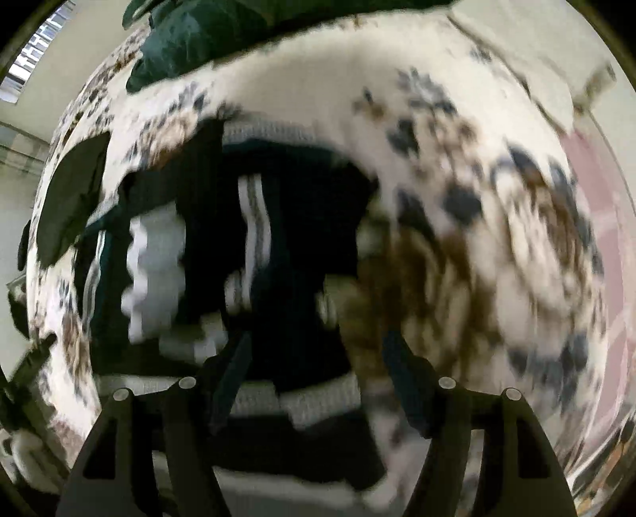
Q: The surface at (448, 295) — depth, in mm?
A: 185 millimeters
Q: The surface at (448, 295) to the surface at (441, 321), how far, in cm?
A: 2 centimeters
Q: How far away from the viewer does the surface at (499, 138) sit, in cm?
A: 20 centimeters
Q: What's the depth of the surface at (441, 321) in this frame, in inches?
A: 7 inches
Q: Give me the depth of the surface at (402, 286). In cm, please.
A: 19 centimeters
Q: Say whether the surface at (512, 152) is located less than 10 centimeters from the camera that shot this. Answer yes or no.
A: No
